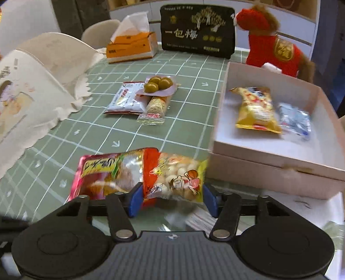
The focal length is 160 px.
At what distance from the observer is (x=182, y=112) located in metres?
0.277

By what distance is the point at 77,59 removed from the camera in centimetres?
50.8

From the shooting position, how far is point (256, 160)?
14.2 centimetres

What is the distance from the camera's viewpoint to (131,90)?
1.017 feet

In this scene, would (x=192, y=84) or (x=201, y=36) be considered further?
(x=201, y=36)

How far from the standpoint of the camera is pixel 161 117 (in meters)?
0.258

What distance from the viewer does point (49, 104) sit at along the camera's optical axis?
11.86 inches

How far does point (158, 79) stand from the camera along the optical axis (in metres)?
0.295

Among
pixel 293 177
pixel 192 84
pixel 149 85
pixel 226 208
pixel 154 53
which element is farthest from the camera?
pixel 154 53

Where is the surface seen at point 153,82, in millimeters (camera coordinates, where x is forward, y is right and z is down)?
(294, -35, -108)

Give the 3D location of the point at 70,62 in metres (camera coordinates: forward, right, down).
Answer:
(0.497, -0.393, -0.304)

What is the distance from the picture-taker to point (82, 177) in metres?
0.193

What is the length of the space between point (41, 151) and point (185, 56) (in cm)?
44.2

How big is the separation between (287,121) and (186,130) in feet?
0.555

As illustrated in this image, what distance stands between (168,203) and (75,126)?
0.244 m

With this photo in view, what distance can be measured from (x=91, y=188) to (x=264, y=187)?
0.212m

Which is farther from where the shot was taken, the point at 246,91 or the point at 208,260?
the point at 246,91

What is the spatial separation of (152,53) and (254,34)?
294 millimetres

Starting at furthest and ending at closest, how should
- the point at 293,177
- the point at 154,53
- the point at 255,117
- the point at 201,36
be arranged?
the point at 154,53 → the point at 201,36 → the point at 255,117 → the point at 293,177

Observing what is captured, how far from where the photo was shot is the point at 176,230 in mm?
158

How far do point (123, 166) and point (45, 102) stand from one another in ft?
0.931

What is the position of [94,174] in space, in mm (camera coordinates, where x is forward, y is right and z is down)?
(193, -100, 45)

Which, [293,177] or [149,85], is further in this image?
[149,85]
